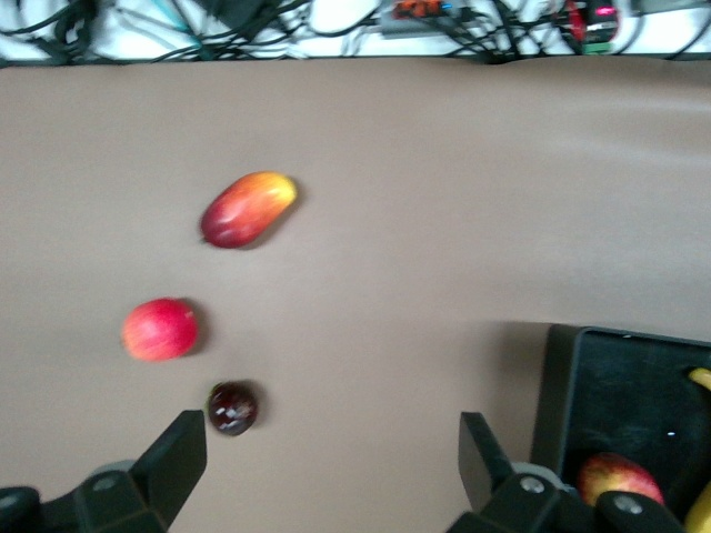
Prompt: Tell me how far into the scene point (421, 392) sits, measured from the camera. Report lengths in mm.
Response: approx. 519 mm

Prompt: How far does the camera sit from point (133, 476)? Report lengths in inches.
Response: approx. 4.4 in

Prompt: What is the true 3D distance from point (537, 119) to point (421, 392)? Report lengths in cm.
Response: approx. 35.2 cm

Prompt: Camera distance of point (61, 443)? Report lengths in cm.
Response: approx. 56.3 cm

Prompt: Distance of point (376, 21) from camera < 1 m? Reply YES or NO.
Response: YES

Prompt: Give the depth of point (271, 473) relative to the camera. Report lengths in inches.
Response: approx. 21.1 in

